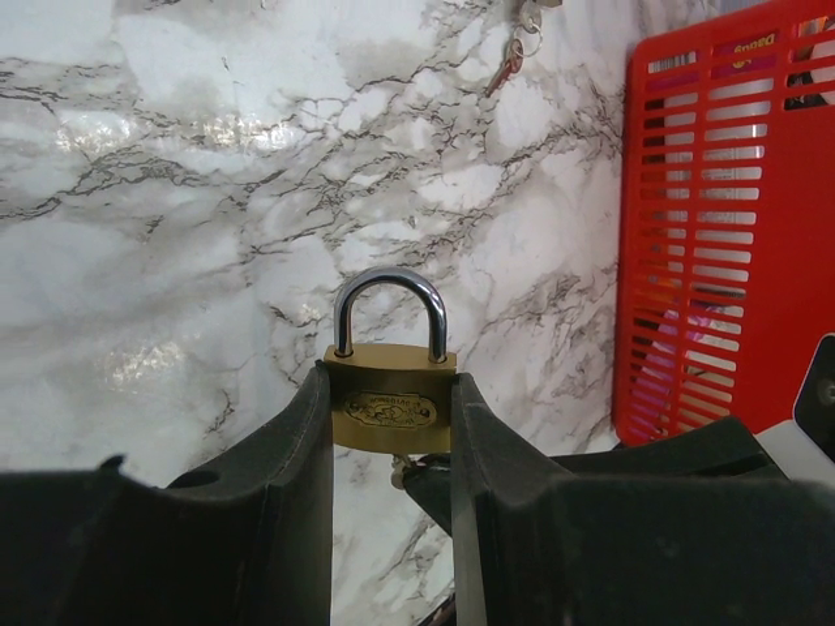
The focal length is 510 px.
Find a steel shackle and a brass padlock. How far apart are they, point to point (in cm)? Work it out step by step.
Steel shackle: pixel (398, 277), depth ≈ 13.1 cm
Brass padlock: pixel (389, 390), depth ≈ 12.6 cm
Offset in the image plane ≈ 2.8 cm
Depth offset = 13.1 - 12.6 = 0.5 cm
Straight-line distance = √(offset in the image plane² + depth offset²) = √(2.8² + 0.5²) = 2.8 cm
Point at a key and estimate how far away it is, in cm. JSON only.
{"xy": [514, 55], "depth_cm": 31.5}
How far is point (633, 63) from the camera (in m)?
0.415
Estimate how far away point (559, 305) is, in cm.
41.3
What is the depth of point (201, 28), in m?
0.184
